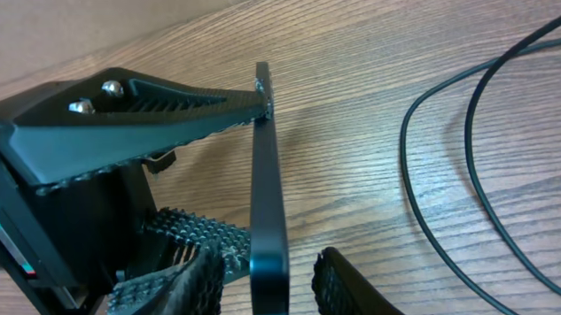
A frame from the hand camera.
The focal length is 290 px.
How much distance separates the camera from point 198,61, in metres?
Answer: Measured from the camera, point 198,61 is 0.357 m away.
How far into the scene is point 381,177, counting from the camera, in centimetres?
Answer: The distance from the camera to point 381,177 is 25.3 cm.
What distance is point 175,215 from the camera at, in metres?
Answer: The range from the camera to point 175,215 is 0.172 m.
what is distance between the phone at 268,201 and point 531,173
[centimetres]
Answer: In the real scene, the phone at 268,201 and point 531,173 are separated by 24.0 cm, point to point.
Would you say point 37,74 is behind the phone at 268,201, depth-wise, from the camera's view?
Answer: Yes
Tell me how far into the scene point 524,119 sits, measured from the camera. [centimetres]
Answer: Looking through the camera, point 524,119 is about 22.9 cm away.
